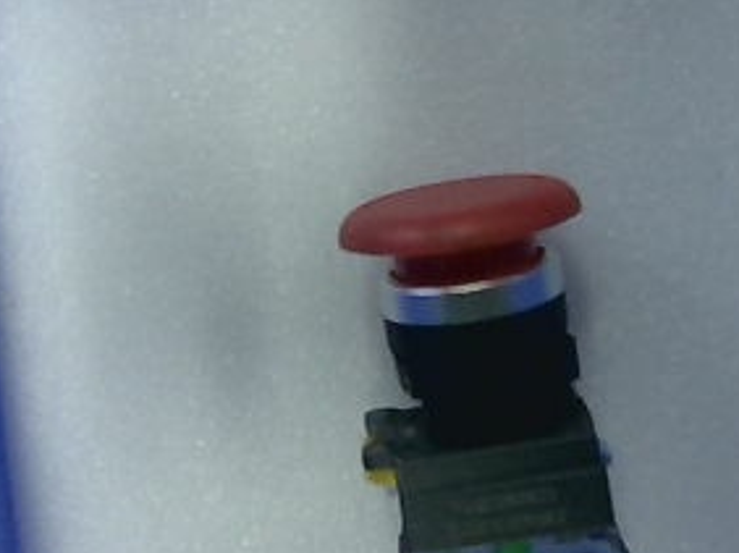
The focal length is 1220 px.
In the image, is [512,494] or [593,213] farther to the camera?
[593,213]

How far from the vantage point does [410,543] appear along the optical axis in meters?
0.19

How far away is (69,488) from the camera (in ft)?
0.72

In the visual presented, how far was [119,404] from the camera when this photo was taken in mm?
218

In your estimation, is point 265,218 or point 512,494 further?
point 265,218

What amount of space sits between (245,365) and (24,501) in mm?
47

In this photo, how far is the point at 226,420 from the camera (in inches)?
8.56

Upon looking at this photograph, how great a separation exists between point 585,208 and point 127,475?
94 mm

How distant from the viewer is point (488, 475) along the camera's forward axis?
188mm

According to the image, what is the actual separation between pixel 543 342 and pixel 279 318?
0.168 ft

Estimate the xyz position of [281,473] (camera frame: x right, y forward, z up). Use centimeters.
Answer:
(-1.5, 21.8, -3.5)

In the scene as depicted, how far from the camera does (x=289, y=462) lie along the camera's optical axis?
21.8 centimetres

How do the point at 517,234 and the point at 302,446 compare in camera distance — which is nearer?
the point at 517,234

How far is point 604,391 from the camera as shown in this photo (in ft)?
0.70

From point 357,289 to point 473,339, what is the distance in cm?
3.5

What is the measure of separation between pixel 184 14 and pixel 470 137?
0.176 ft

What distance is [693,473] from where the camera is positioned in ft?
0.71

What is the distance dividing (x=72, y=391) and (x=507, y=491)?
8.0 centimetres

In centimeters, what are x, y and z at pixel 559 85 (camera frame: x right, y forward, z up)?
(3.3, 20.7, 3.3)

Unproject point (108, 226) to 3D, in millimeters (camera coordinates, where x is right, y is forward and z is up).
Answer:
(-45, 213, 9)

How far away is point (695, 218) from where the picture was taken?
20.9 centimetres
